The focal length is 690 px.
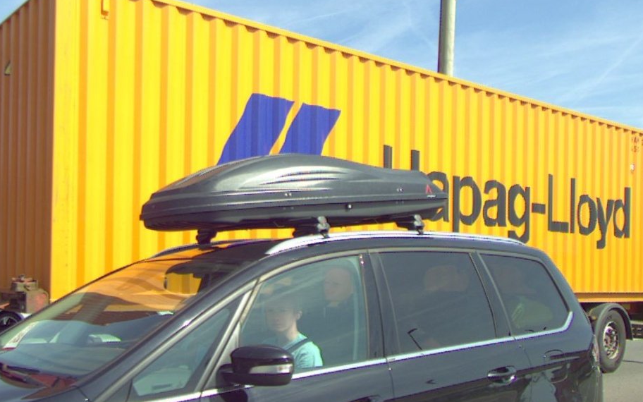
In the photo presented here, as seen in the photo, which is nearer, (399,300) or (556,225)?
(399,300)

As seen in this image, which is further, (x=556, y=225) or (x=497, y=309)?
(x=556, y=225)

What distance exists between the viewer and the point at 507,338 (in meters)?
4.27

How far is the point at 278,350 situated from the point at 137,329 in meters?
0.91

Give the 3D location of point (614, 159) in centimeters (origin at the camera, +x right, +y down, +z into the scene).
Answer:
(480, -61, 1280)

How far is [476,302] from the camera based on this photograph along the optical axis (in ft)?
15.4

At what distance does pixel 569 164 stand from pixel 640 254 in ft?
9.29

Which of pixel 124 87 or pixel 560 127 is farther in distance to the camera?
pixel 560 127

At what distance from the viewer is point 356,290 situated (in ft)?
12.5

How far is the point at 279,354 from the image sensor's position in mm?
4227

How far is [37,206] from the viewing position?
7.52 meters

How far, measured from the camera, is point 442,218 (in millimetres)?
4580

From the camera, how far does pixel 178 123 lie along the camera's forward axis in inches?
259

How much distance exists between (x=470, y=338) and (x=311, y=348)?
159 centimetres

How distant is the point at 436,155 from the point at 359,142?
4.63 ft

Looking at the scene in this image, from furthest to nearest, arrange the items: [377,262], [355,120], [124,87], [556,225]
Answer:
[556,225] > [355,120] > [124,87] > [377,262]

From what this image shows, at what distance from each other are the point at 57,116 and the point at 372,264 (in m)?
4.94

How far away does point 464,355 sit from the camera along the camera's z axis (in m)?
3.78

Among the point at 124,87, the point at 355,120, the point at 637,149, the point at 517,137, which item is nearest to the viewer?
the point at 124,87

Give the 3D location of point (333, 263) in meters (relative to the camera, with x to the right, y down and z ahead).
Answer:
(0.06, 0.31, 3.64)

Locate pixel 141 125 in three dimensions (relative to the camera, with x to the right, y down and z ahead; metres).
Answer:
(-1.65, -0.68, 6.31)

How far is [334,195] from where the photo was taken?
3.92 m

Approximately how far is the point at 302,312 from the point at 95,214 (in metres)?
3.81
